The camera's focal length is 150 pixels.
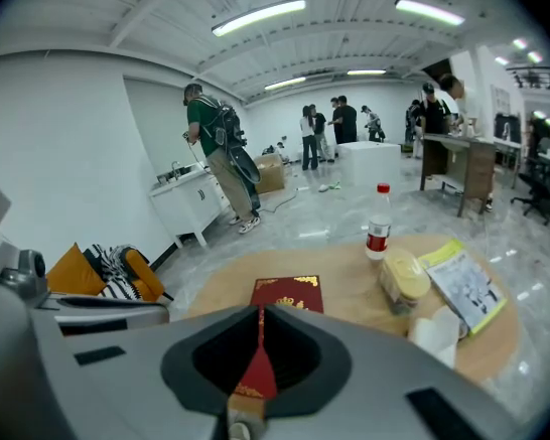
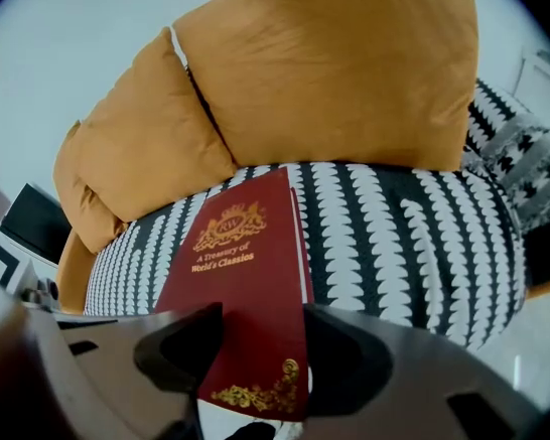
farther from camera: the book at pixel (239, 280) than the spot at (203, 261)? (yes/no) no
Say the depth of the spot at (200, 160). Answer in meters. ~0.29m
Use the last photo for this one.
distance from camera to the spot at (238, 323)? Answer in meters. ~0.09m
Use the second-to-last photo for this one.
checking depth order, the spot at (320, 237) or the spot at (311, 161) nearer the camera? the spot at (320, 237)
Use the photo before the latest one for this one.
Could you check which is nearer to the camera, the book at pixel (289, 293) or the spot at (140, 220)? the book at pixel (289, 293)
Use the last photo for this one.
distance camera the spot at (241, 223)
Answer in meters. ~0.14m
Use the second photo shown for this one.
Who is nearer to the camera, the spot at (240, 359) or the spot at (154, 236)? the spot at (240, 359)
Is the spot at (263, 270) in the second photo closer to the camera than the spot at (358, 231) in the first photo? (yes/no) yes
